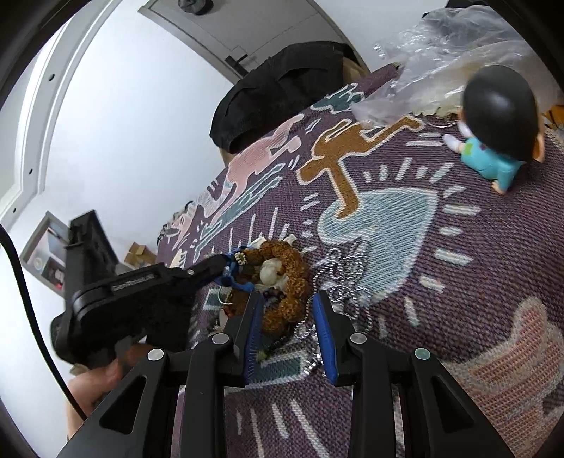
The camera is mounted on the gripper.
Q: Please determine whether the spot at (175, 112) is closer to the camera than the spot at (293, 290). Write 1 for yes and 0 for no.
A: 0
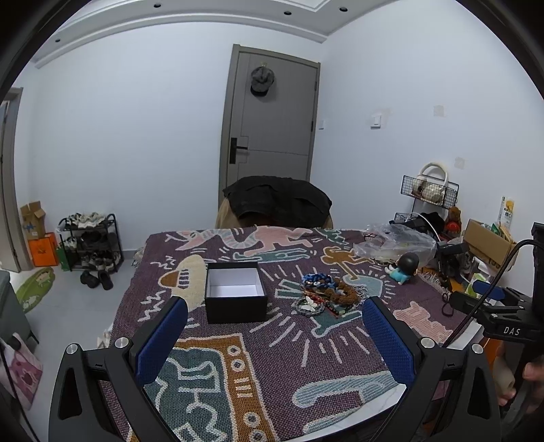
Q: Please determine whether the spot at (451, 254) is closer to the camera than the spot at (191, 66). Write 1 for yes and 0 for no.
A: 1
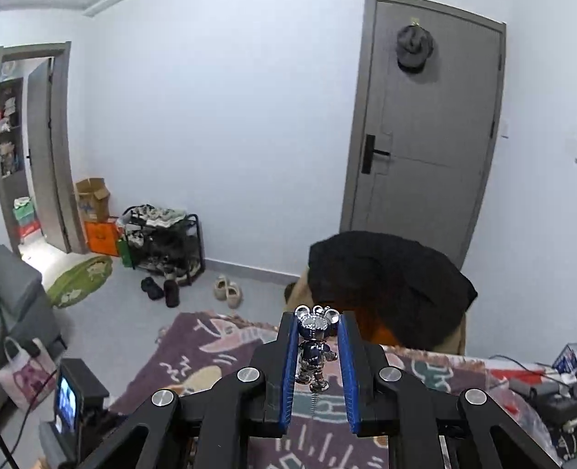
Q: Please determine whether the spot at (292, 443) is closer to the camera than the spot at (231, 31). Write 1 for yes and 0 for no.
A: 1
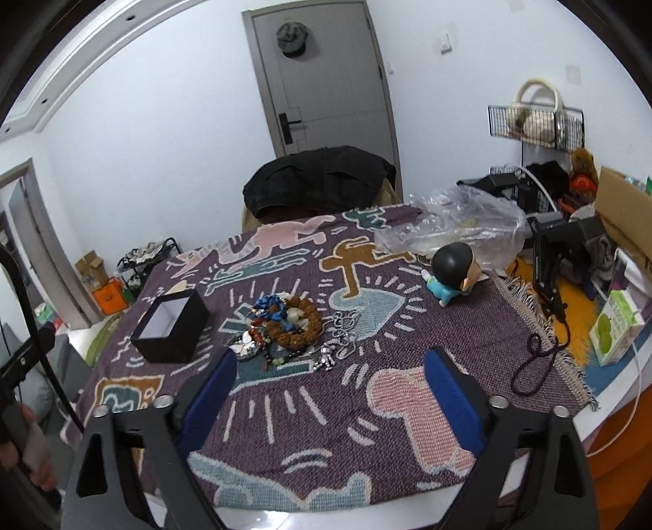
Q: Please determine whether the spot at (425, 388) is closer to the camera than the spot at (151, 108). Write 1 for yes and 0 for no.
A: 1
